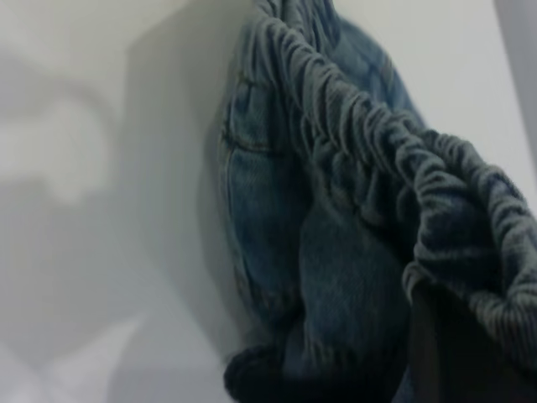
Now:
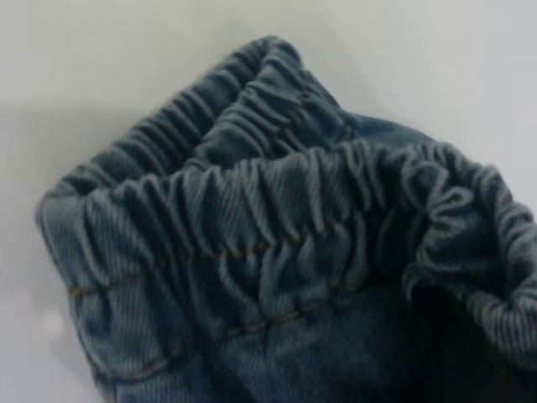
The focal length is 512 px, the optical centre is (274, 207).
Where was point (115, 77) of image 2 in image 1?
out of view
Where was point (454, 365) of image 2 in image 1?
on the gripper
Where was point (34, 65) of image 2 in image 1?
out of view
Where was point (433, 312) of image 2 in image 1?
on the gripper
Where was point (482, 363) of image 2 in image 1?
on the gripper
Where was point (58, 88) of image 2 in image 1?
out of view
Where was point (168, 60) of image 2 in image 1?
out of view
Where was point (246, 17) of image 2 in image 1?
out of view
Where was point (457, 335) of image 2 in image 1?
on the gripper
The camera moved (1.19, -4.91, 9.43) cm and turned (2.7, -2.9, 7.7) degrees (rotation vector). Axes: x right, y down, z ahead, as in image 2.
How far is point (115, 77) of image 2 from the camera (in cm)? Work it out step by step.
Match in image 1: out of view, so can't triangulate
Depth by eye ≈ 14.6 cm
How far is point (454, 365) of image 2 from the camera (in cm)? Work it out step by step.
Match in image 1: it moves with the camera, so can't triangulate
Depth by eye ≈ 9.3 cm
